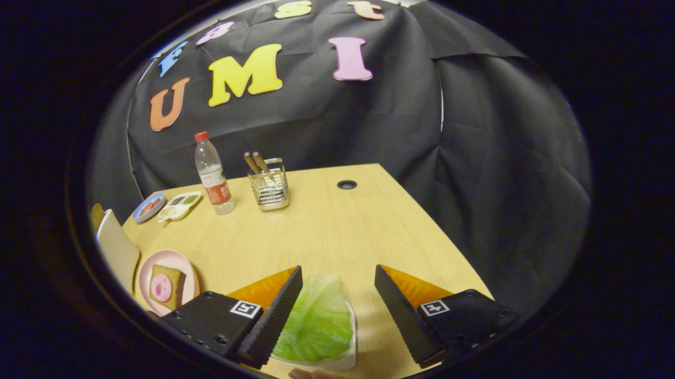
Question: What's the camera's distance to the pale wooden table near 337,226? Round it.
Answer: 34 centimeters

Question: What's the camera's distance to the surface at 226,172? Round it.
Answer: 67 centimeters

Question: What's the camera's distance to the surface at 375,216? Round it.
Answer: 36 centimeters

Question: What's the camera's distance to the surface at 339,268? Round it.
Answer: 24 centimeters

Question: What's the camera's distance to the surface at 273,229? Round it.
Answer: 33 centimeters

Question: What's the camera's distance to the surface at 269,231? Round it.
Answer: 32 centimeters

